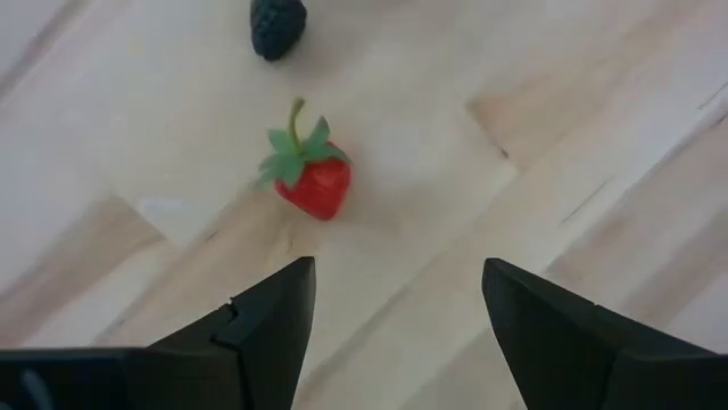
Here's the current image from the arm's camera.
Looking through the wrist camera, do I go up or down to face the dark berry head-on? Up, in the camera frame.
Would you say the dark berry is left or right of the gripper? I'd say left.
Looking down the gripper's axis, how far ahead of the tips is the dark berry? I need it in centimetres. Approximately 6.2 centimetres.
